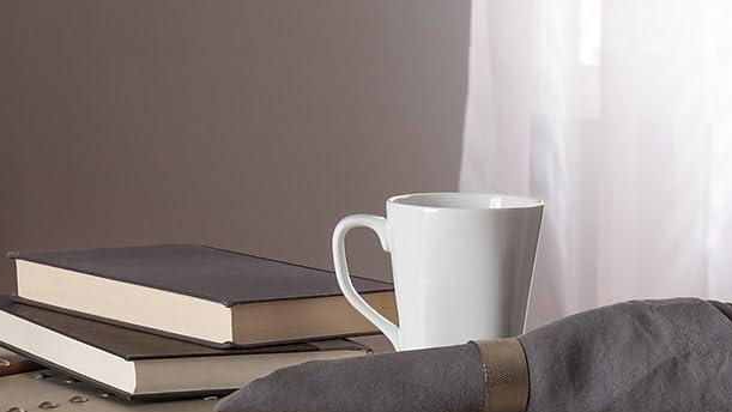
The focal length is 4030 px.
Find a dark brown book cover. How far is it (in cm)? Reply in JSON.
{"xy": [200, 271], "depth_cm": 240.7}
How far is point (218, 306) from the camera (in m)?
2.296
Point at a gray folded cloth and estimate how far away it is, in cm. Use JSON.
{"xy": [574, 373], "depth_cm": 218.5}
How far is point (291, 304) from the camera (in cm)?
233.1
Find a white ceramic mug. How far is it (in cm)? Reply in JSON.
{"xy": [451, 265], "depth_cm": 224.1}
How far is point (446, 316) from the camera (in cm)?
225.6
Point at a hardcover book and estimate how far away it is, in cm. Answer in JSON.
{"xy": [145, 351], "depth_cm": 226.1}
